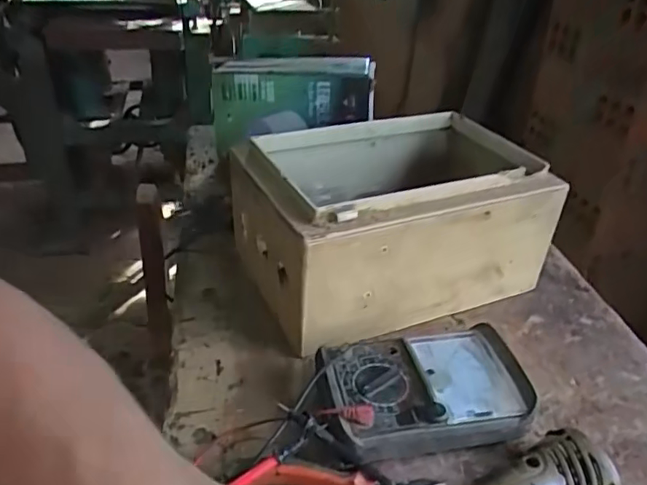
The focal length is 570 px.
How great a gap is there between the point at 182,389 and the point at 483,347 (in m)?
0.270

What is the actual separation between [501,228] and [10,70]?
1.605 meters

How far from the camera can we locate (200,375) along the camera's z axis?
1.712 ft

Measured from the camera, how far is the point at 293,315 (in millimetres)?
541

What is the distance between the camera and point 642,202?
1283mm

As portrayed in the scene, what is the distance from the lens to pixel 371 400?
1.476ft

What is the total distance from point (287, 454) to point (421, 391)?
0.121 metres

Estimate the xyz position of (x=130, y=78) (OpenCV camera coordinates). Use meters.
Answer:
(-0.715, -0.610, 2.120)

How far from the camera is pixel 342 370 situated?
476mm

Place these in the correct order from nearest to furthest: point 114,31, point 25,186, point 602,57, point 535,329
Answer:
point 535,329, point 602,57, point 114,31, point 25,186

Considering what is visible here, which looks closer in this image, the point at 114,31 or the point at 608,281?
the point at 608,281

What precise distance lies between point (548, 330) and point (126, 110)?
219.5 cm

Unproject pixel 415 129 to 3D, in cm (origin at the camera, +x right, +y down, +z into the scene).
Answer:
(11.4, -13.9, 70.5)

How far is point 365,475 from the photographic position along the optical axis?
0.414m

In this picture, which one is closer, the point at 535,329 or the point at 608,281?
the point at 535,329

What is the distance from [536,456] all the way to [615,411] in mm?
123

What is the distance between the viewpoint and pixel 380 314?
1.841 ft

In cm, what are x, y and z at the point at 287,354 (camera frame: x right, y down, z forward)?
(-3.5, 10.8, 55.3)

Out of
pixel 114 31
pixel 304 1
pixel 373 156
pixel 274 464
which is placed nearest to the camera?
pixel 274 464

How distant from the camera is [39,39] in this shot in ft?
5.335

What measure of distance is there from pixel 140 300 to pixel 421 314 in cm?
132.8

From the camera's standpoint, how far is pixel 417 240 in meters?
0.530
